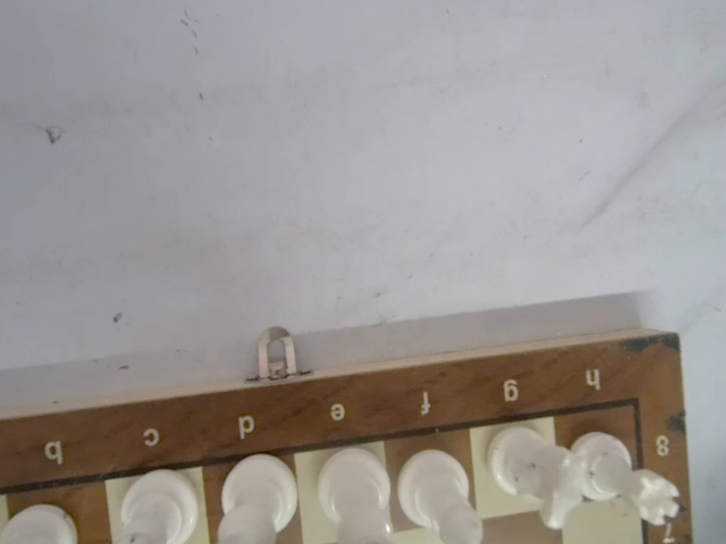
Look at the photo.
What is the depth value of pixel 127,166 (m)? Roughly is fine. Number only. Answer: 0.15
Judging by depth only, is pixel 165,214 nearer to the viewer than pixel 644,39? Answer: Yes.
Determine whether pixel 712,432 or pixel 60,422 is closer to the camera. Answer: pixel 60,422
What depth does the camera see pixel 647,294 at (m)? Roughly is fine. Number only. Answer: 0.17
